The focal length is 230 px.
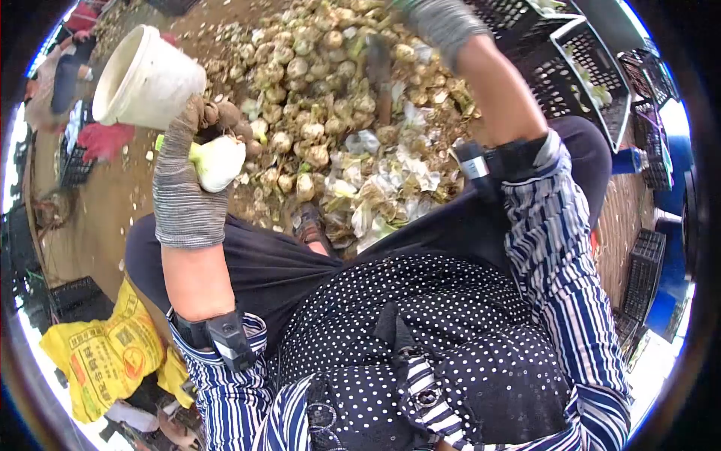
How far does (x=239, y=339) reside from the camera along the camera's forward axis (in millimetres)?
168

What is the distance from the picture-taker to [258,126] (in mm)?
531

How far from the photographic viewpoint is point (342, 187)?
50.5cm

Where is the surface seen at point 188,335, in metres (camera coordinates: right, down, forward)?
(-0.163, 0.113, 0.175)

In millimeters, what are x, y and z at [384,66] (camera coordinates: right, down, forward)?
(82, -359, 428)

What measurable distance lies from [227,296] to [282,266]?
9.2cm

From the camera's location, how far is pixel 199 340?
18.0cm

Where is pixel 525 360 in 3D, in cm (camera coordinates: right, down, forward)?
(12.2, 9.3, 10.1)

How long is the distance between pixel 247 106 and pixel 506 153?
0.653m

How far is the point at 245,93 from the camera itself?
55.8cm

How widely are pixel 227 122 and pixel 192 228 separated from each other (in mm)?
92

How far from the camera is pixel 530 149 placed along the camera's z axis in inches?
5.77

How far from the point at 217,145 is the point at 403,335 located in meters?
0.226

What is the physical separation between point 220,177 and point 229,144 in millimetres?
28

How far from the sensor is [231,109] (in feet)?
0.510

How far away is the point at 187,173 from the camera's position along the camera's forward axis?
0.146 metres

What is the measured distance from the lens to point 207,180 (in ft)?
0.513
